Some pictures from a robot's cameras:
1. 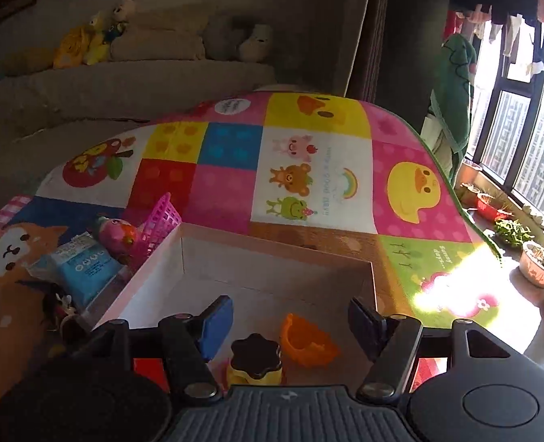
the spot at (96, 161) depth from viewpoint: 18.1in.
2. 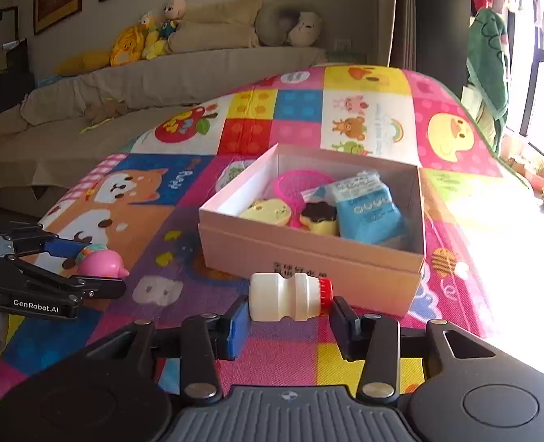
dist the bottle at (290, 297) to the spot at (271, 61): 51.2in.
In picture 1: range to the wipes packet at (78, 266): 9.7in.
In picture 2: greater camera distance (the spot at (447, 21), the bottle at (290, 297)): The spot at (447, 21).
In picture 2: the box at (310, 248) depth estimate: 9.3in.
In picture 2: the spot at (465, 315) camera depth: 9.1in.
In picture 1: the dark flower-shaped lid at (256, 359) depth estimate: 7.8in.
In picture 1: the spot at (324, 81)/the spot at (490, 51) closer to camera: The spot at (324, 81).
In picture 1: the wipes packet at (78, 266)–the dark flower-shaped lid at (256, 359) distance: 7.6in.
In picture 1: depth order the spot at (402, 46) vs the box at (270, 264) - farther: The spot at (402, 46).
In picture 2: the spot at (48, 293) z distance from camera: 5.8in.
